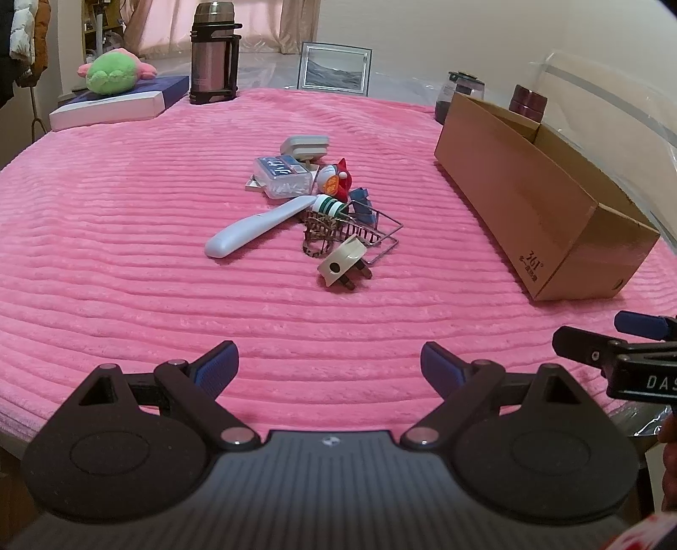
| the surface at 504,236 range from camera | 0.34 metres |
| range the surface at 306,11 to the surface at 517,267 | 2.08 metres |
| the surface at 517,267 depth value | 0.32 metres |
